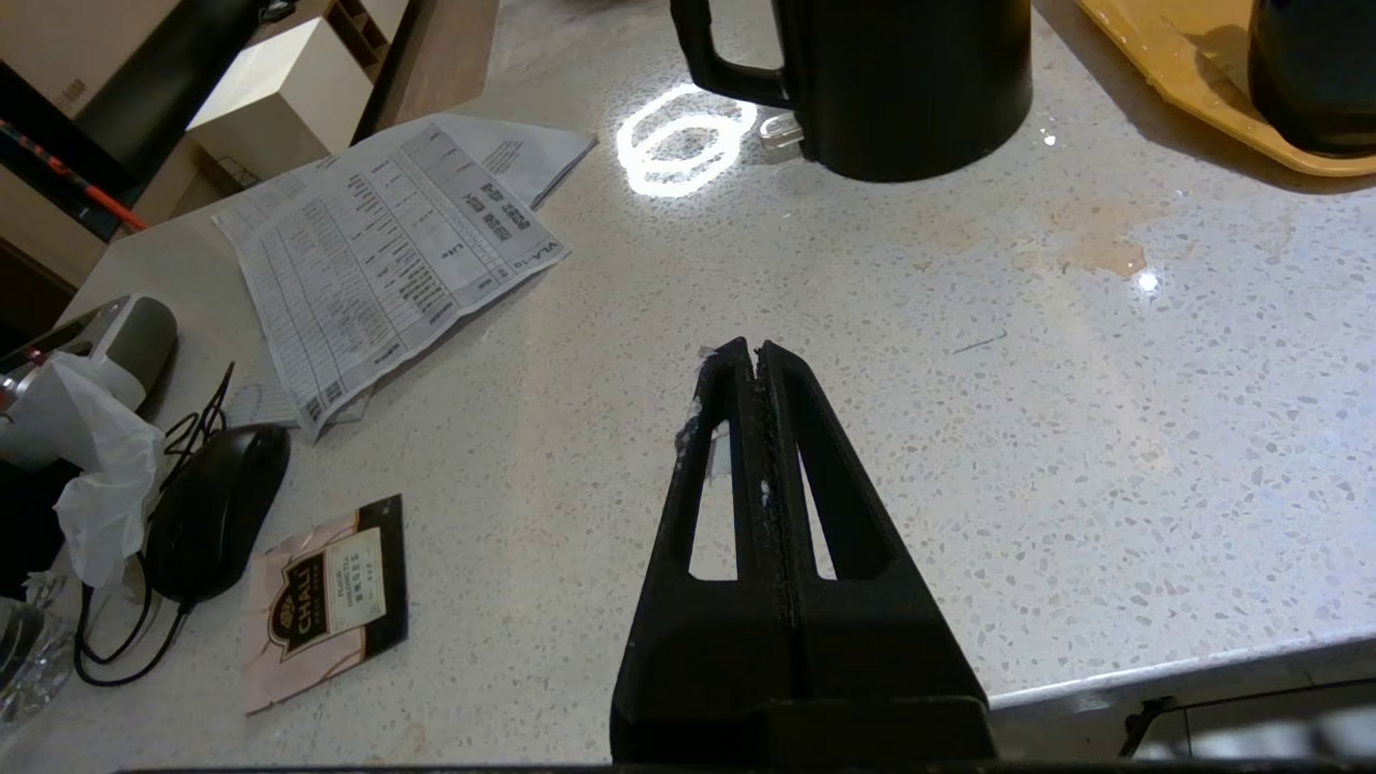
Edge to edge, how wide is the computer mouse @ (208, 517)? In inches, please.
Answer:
About 2.2 in.
